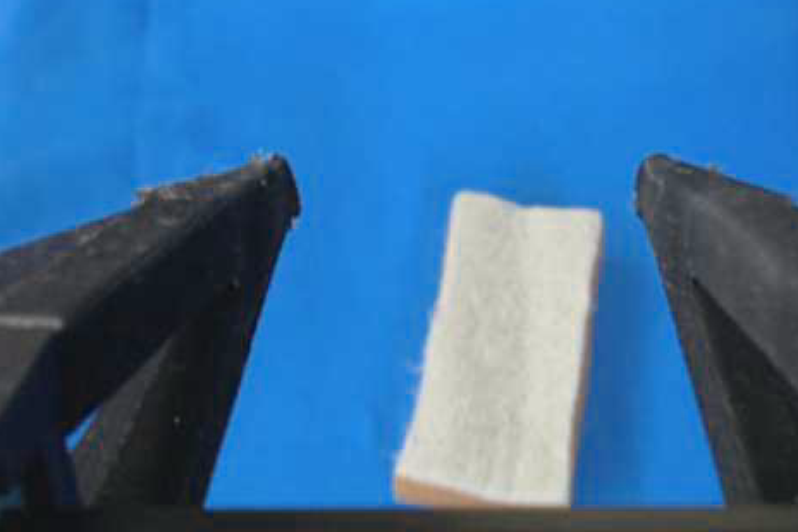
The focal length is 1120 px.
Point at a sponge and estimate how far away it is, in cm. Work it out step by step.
Pixel: (506, 352)
Opposite edges: (425, 346), (587, 366)
Size in pixels = sqrt((587 - 425)^2 + (366 - 346)^2) = 163 px
True size: about 5.4 cm
Distance from the camera = focal length * true size / size in pixels = 1120 * 5.4 / 163 = 37.1 cm
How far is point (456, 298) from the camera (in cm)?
38.2
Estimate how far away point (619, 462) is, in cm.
37.9
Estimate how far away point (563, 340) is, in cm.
37.6
